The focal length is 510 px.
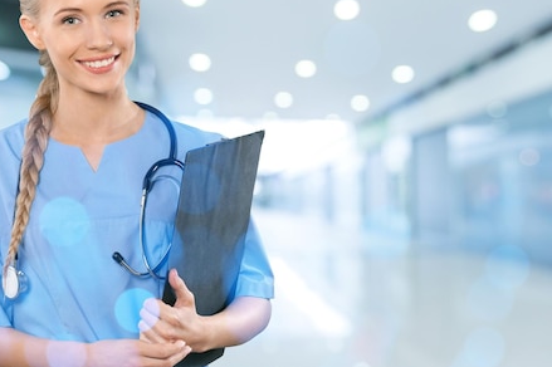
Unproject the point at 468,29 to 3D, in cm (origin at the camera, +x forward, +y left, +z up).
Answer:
(629, -238, 191)

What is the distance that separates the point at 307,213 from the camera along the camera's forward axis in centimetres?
2656

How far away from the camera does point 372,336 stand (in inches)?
143

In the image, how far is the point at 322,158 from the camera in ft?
70.9

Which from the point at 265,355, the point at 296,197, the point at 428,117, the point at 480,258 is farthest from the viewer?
the point at 296,197

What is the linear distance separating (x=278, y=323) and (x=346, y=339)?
2.29 feet

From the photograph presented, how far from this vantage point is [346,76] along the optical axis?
856cm

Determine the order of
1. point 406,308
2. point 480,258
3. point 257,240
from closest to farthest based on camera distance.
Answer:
point 257,240
point 406,308
point 480,258

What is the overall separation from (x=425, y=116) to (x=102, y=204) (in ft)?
35.6

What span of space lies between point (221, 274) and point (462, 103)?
9497mm

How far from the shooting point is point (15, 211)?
1.92 ft

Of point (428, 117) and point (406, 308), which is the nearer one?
point (406, 308)

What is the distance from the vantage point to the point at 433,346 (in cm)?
339

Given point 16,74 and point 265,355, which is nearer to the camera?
point 265,355

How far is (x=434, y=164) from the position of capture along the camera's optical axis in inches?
435

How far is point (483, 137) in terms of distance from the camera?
357 inches

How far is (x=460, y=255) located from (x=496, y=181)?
1.40 meters

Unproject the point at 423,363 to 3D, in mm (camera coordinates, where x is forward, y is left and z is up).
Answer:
(3057, -886, -1086)

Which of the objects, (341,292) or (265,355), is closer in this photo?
(265,355)

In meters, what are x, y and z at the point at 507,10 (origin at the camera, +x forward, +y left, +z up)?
(5.70, -2.59, 1.94)

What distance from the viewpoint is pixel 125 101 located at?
656mm

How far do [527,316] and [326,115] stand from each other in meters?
8.75

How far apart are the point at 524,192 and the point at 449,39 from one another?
282 cm
